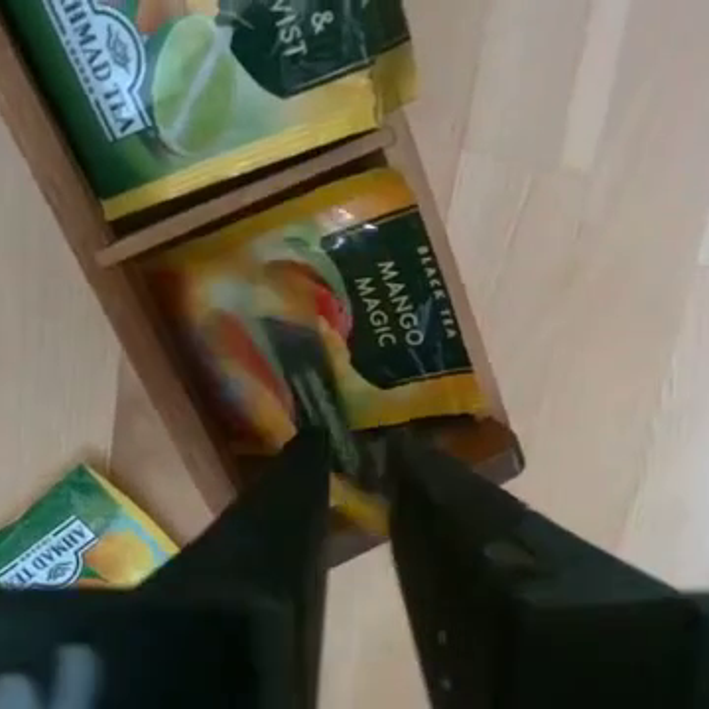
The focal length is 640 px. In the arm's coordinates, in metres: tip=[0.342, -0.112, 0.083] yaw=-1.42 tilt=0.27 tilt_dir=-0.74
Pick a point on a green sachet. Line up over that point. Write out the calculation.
Green sachet: at (195, 81)
Spot straight below the gripper: (280, 391)
Offset right in the image ≈ -0.020 m
Offset up in the image ≈ 0.069 m
Image right, in the arm's axes = (cos(yaw), sin(yaw)) = (cos(-1.42), sin(-1.42)) = (0.150, -0.989)
Image up, in the arm's axes = (-sin(yaw), cos(yaw)) = (0.989, 0.150)
Move = offset right × image right + offset up × image up = -0.020 × (0.150, -0.989) + 0.069 × (0.989, 0.150) = (0.065, 0.030) m
New position = tip + move = (0.342, -0.112) + (0.065, 0.030) = (0.407, -0.082) m
Distance to move = √(0.065² + 0.030²) = 0.072 m
Lined up to begin with (within 0.02 m)? 0.072 ≥ 0.02, so no
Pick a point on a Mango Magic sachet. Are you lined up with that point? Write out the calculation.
Mango Magic sachet: at (333, 335)
Spot straight below the gripper: (280, 391)
Offset right in the image ≈ 0.012 m
Offset up in the image ≈ 0.014 m
Image right, in the arm's axes = (cos(yaw), sin(yaw)) = (cos(-1.42), sin(-1.42)) = (0.150, -0.989)
Image up, in the arm's axes = (-sin(yaw), cos(yaw)) = (0.989, 0.150)
Move = offset right × image right + offset up × image up = 0.012 × (0.150, -0.989) + 0.014 × (0.989, 0.150) = (0.016, -0.010) m
New position = tip + move = (0.342, -0.112) + (0.016, -0.010) = (0.358, -0.122) m
Distance to move = √(0.016² + (-0.010)²) = 0.019 m
Lined up (within 0.02 m)? 0.019 < 0.02, so yes
